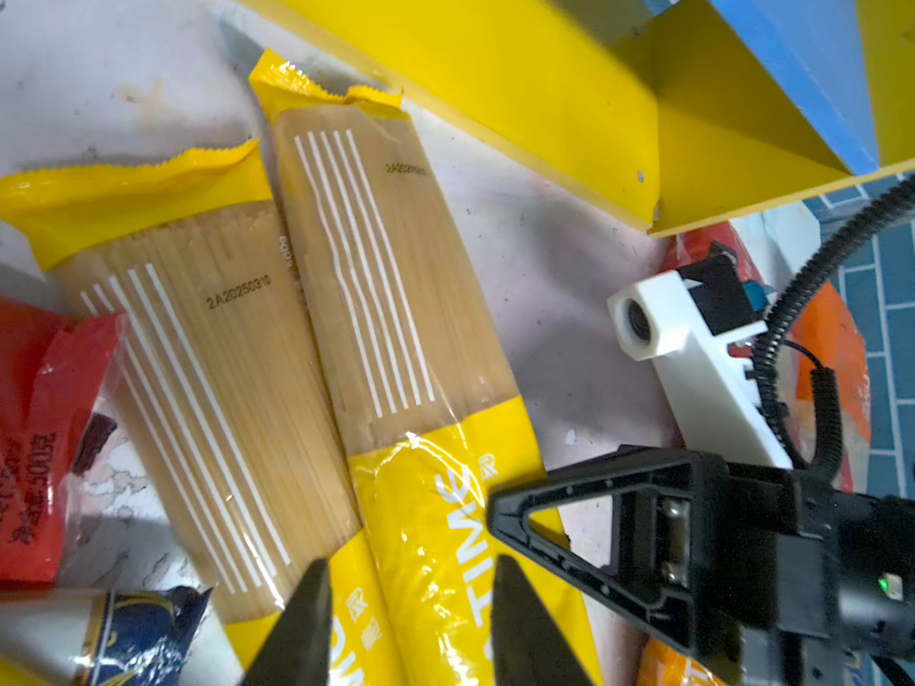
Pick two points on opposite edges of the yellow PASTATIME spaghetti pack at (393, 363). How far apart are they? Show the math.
True span ~ 7.2 cm
Edges: (328, 381), (495, 336)
Span in the image = sqrt((495 - 328)**2 + (381 - 336)**2) = 173 px
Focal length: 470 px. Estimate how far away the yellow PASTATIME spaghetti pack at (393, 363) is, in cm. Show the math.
Distance from the camera = focal length * true span / span in the image = 470 * 7.2 / 173 = 19.6 cm
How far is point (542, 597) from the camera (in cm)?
17.6
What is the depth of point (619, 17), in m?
0.40
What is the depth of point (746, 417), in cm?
18.5
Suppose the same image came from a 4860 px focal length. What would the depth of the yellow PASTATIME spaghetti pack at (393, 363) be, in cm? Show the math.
Distance from the camera = focal length * true span / span in the image = 4860 * 7.2 / 173 = 202.3 cm
